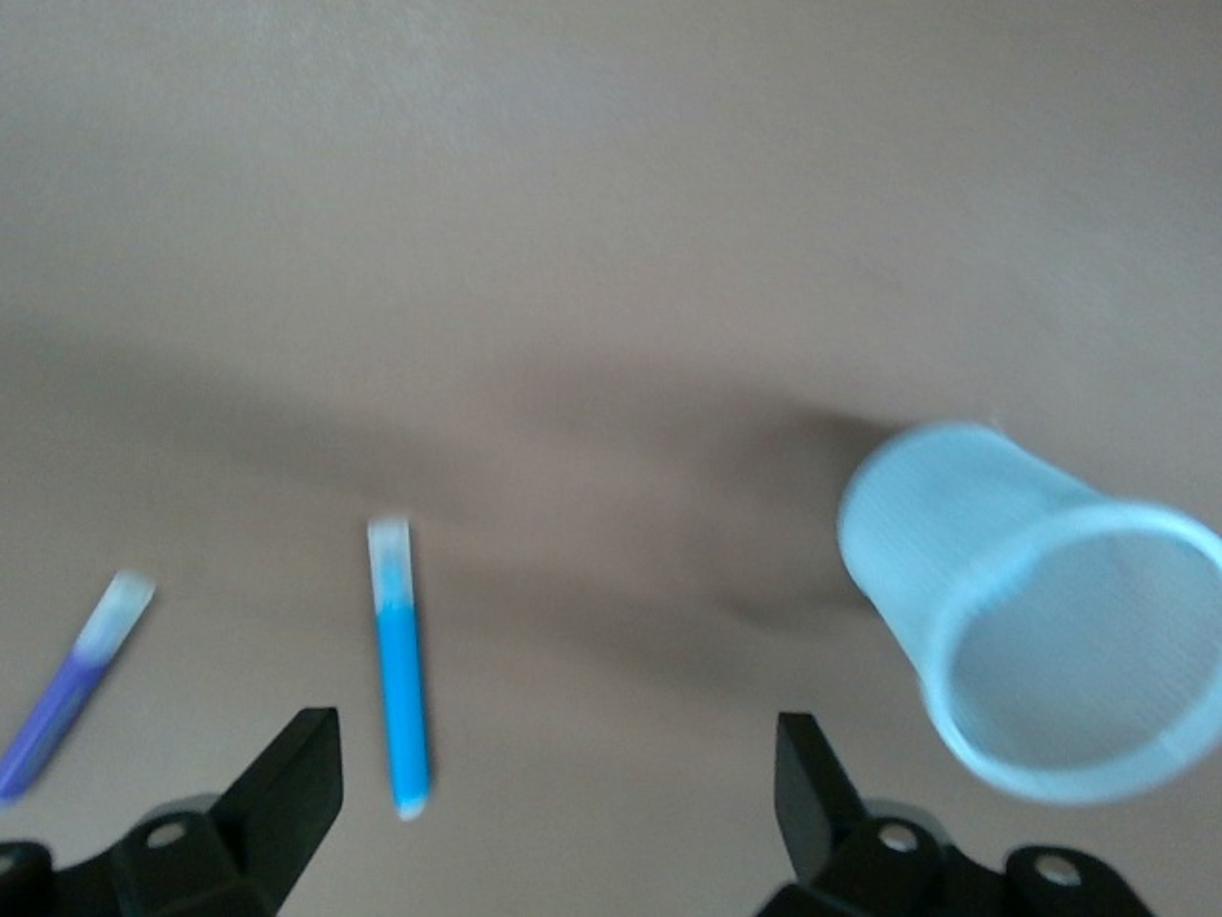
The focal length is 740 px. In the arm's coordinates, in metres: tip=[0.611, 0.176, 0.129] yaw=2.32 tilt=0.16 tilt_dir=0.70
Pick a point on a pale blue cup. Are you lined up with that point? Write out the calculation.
Pale blue cup: pixel (1039, 610)
Where the gripper would land: (587, 523)
Error right in the image ≈ 0.172 m
Error up in the image ≈ -0.030 m
Image right, in the arm's axes = (cos(yaw), sin(yaw)) = (cos(2.32), sin(2.32)) = (-0.681, 0.732)
Image up, in the arm's axes = (-sin(yaw), cos(yaw)) = (-0.732, -0.681)
Move = error right × image right + error up × image up = 0.172 × (-0.681, 0.732) + (-0.030) × (-0.732, -0.681) = (-0.095, 0.146) m
Target = tip + move = (0.611, 0.176) + (-0.095, 0.146) = (0.516, 0.322) m
Length of the move = √((-0.095)² + 0.146²) = 0.174 m
Lined up (within 0.02 m)? 0.174 ≥ 0.02, so no
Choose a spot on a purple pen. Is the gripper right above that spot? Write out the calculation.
Purple pen: pixel (77, 686)
Where the gripper would land: (587, 523)
Error right in the image ≈ -0.211 m
Error up in the image ≈ -0.068 m
Image right, in the arm's axes = (cos(yaw), sin(yaw)) = (cos(2.32), sin(2.32)) = (-0.681, 0.732)
Image up, in the arm's axes = (-sin(yaw), cos(yaw)) = (-0.732, -0.681)
Move = error right × image right + error up × image up = -0.211 × (-0.681, 0.732) + (-0.068) × (-0.732, -0.681) = (0.193, -0.108) m
Target = tip + move = (0.611, 0.176) + (0.193, -0.108) = (0.804, 0.068) m
Length of the move = √(0.193² + (-0.108)²) = 0.221 m
Lined up (within 0.02 m)? 0.221 ≥ 0.02, so no
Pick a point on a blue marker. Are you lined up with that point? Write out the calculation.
Blue marker: pixel (398, 671)
Where the gripper would land: (587, 523)
Error right in the image ≈ -0.078 m
Error up in the image ≈ -0.062 m
Image right, in the arm's axes = (cos(yaw), sin(yaw)) = (cos(2.32), sin(2.32)) = (-0.681, 0.732)
Image up, in the arm's axes = (-sin(yaw), cos(yaw)) = (-0.732, -0.681)
Move = error right × image right + error up × image up = -0.078 × (-0.681, 0.732) + (-0.062) × (-0.732, -0.681) = (0.099, -0.015) m
Target = tip + move = (0.611, 0.176) + (0.099, -0.015) = (0.710, 0.161) m
Length of the move = √(0.099² + (-0.015)²) = 0.100 m
Lined up (within 0.02 m)? 0.100 ≥ 0.02, so no
